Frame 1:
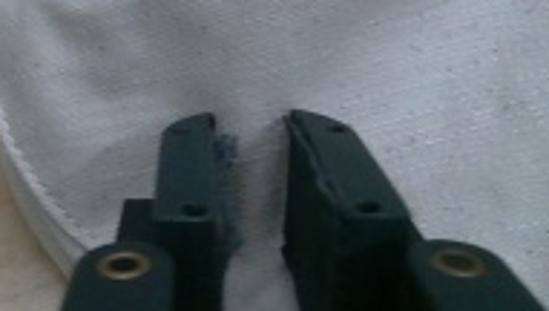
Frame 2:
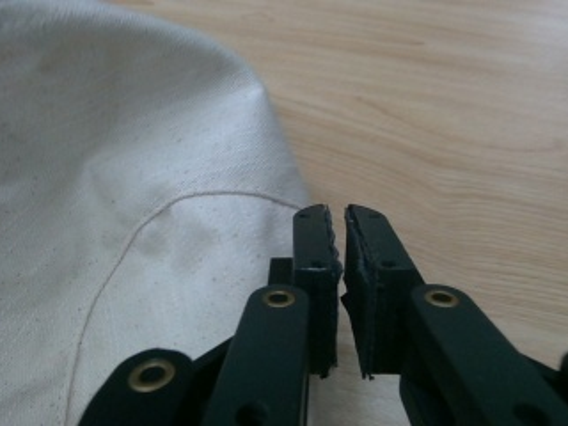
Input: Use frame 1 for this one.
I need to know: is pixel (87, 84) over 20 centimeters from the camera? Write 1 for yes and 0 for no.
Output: 0
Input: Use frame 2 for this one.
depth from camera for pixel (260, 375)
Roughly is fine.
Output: Approx. 5 centimeters
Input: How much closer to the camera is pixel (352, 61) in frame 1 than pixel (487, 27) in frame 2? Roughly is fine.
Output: 12 centimeters
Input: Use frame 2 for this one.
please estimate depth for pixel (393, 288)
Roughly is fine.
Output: Approx. 8 centimeters
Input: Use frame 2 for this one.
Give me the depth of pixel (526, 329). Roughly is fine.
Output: Approx. 13 centimeters
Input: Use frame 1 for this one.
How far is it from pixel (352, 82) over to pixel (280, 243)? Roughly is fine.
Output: Approx. 3 centimeters
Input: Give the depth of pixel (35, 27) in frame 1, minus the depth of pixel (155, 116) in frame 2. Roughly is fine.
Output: -6 centimeters
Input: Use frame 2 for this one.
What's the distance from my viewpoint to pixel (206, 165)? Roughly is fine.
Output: Approx. 15 centimeters
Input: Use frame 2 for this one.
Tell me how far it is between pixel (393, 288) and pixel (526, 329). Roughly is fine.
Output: Approx. 9 centimeters
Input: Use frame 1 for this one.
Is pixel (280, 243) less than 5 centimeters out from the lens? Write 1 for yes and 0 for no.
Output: 0
